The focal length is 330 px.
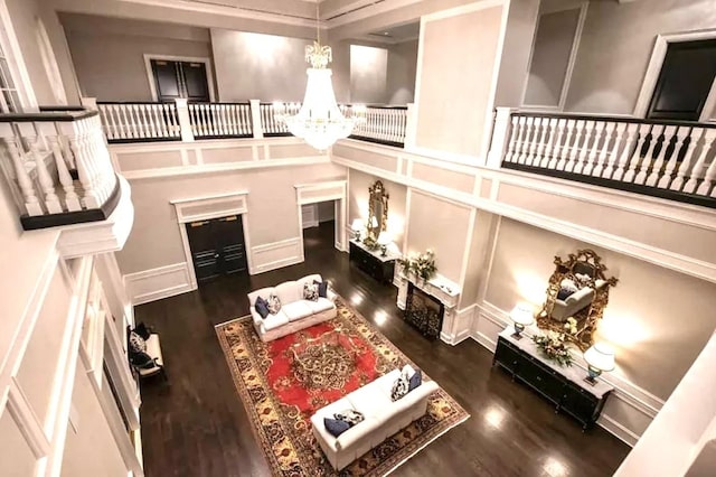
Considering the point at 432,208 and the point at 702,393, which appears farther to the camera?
the point at 432,208

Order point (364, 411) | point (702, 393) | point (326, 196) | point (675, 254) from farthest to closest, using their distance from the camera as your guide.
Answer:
point (326, 196)
point (364, 411)
point (675, 254)
point (702, 393)

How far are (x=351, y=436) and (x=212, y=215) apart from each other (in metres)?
5.81

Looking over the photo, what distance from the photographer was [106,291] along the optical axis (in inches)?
204

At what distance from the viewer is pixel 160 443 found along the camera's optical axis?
15.0ft

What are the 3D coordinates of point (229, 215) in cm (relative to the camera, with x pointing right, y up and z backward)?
(-310, 55, -803)

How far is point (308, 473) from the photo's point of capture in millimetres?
4246

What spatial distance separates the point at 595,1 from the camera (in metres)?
5.51

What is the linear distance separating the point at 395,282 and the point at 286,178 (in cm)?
381

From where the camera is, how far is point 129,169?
654 centimetres

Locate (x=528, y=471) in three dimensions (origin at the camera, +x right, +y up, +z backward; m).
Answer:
(2.20, -3.00, -4.28)

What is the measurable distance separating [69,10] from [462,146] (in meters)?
6.97

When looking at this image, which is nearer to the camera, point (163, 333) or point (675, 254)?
point (675, 254)

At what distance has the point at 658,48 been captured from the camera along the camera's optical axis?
4.90 m

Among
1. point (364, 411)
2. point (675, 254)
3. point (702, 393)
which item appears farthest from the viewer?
point (364, 411)

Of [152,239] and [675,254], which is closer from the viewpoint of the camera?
[675,254]

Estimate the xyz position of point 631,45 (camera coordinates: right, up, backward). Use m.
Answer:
(4.27, 3.01, -5.18)

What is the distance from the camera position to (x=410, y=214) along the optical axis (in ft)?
22.5

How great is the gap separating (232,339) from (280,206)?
11.8 ft

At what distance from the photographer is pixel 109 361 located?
4211 millimetres

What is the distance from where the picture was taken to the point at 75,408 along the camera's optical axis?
8.07ft

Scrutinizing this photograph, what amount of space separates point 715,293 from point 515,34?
398cm

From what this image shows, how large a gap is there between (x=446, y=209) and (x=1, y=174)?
549 cm
